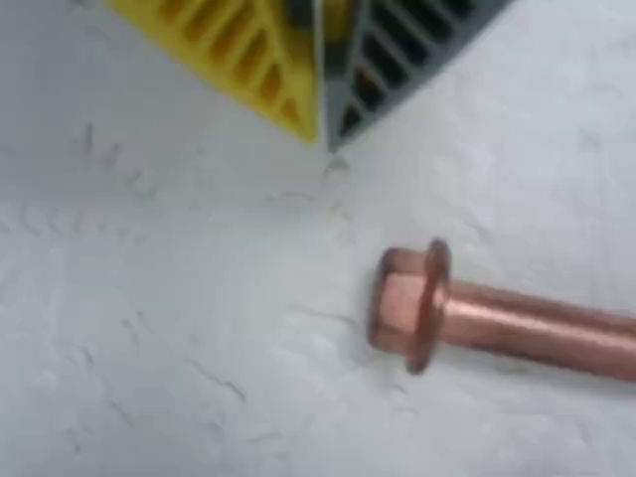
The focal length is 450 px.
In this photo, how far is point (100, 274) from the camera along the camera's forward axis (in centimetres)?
15.8

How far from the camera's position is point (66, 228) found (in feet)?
0.513

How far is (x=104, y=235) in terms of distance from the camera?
15.8cm

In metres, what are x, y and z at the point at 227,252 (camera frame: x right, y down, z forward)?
(-0.028, 0.007, 0.157)

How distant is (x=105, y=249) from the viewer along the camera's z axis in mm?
158

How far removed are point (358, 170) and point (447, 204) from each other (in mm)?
32

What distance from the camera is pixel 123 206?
158mm

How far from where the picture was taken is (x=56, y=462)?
14.3cm

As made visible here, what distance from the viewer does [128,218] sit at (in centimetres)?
15.8

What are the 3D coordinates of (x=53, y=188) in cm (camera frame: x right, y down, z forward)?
(-8.7, -1.5, 15.6)

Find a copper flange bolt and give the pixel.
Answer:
(478, 319)

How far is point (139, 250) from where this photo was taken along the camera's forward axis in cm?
15.8
